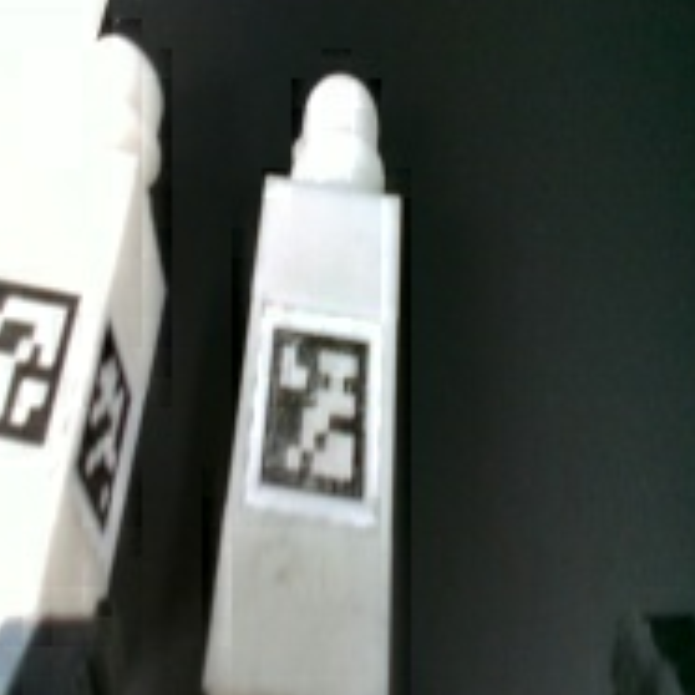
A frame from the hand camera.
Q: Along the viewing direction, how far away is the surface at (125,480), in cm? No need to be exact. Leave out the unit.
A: 13
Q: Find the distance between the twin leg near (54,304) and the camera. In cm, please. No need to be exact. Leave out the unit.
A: 11
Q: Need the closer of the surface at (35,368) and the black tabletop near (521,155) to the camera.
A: surface at (35,368)
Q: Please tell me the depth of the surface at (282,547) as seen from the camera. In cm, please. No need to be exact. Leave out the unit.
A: 10
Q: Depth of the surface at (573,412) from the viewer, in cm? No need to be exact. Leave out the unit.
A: 15
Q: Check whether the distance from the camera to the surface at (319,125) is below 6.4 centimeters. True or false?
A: false
